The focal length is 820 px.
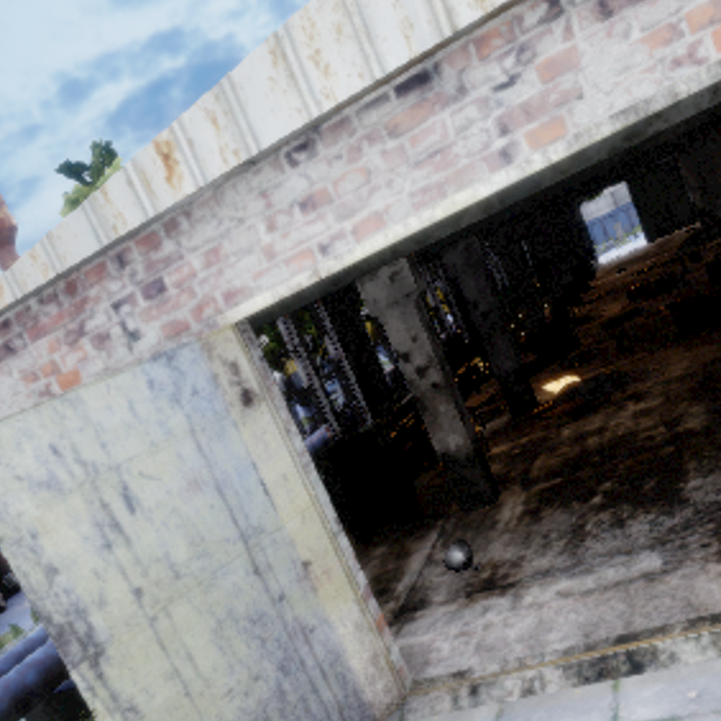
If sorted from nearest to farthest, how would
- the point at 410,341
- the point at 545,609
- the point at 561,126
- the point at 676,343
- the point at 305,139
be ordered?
the point at 561,126
the point at 305,139
the point at 545,609
the point at 410,341
the point at 676,343

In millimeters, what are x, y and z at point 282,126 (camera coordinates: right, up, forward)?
(-607, 1675, 6625)

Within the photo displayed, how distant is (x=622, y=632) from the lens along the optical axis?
7.10 metres

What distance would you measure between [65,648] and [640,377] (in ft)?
46.4

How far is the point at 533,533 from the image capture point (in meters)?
10.6

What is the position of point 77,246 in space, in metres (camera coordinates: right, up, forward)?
(-2.47, 0.93, 7.33)

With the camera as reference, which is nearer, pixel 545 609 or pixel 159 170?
pixel 159 170

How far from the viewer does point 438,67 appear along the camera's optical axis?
6478 mm

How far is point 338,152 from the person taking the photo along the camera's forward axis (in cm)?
679

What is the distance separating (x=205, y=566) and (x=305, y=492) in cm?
132

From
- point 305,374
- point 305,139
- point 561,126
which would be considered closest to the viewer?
point 561,126

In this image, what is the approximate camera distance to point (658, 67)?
19.9 ft

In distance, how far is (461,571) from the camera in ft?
33.8

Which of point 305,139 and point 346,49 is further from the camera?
point 305,139

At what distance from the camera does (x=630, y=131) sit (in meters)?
11.4

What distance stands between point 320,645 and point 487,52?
4749mm

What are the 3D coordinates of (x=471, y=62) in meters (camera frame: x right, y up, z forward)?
(0.76, 2.01, 6.41)

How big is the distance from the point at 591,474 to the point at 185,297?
23.5 ft

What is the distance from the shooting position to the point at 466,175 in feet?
21.5

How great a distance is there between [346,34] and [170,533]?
380 centimetres

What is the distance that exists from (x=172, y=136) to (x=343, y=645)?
4478 millimetres

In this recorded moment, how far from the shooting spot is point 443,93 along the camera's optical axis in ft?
21.3

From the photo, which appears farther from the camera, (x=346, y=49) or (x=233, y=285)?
(x=233, y=285)
